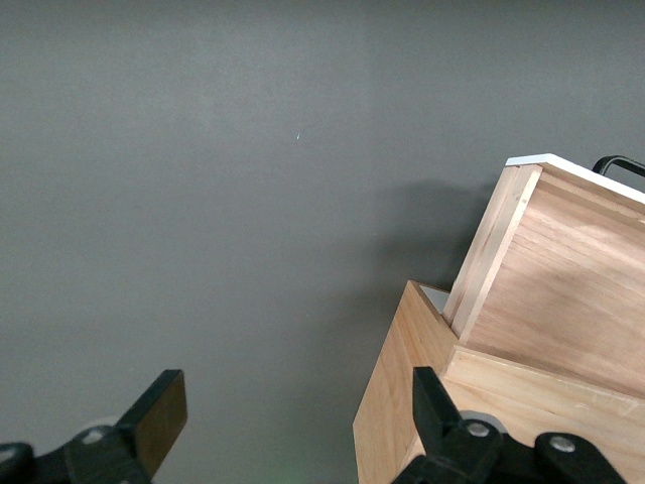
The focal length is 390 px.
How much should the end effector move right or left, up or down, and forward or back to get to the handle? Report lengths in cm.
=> Right: 31.2 cm, then up: 12.7 cm, then forward: 24.2 cm.
